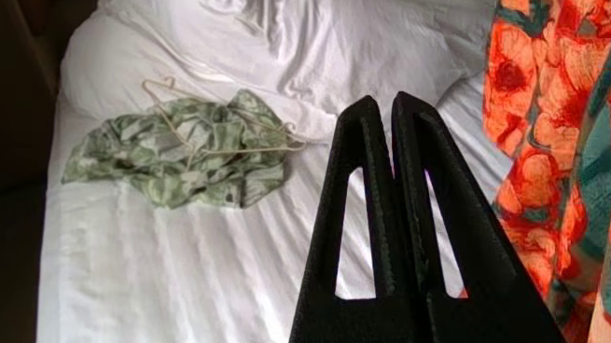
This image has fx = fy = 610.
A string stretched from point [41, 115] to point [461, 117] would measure 1.50 m.
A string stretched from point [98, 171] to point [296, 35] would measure 0.49 m.
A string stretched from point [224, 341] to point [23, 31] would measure 1.09 m.
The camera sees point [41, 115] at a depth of 2.11 m.
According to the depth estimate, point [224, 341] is 0.92 m from the camera.
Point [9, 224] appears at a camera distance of 2.08 m.
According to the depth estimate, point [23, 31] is 1.58 m from the camera.
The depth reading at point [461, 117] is 1.26 m.
